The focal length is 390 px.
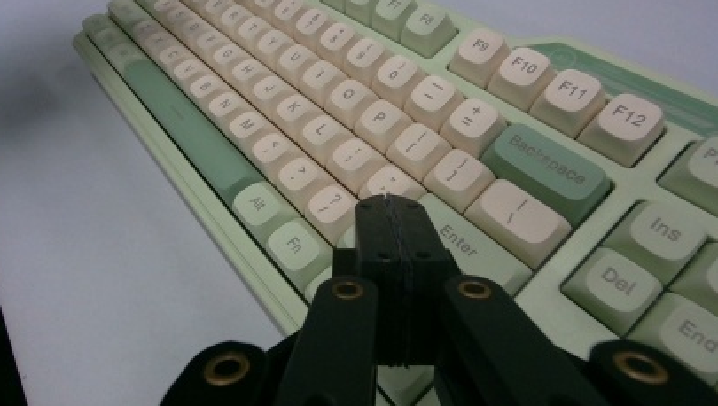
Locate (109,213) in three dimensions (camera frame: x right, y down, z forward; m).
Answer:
(-0.125, 0.005, 0.189)

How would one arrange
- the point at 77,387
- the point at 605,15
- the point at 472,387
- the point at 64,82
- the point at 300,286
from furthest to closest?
the point at 64,82 > the point at 605,15 > the point at 77,387 > the point at 300,286 > the point at 472,387

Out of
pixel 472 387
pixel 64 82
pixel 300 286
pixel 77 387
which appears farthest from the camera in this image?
pixel 64 82

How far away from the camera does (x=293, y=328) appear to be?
12.1 centimetres

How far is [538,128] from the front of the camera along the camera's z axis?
0.13 meters

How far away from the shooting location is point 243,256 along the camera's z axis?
13.7cm

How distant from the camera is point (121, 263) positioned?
0.567 ft

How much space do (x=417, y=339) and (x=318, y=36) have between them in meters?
0.15

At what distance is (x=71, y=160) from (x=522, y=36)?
25.5cm

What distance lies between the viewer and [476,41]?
148 mm

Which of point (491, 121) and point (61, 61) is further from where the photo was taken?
point (61, 61)

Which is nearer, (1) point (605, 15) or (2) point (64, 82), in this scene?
(1) point (605, 15)

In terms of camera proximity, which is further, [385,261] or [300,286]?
[300,286]

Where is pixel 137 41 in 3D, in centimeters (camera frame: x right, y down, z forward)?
(-12.6, -9.2, 21.5)

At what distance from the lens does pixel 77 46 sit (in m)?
0.24

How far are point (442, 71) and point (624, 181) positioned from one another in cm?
7.6

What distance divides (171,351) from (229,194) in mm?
65

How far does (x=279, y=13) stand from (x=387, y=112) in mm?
89

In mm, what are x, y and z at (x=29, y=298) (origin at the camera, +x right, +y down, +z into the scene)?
(-151, 44, 172)

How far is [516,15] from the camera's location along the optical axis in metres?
0.21

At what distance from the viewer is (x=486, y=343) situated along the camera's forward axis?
0.183 ft

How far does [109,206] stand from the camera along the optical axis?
0.19m

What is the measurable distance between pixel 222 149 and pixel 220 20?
0.09 m
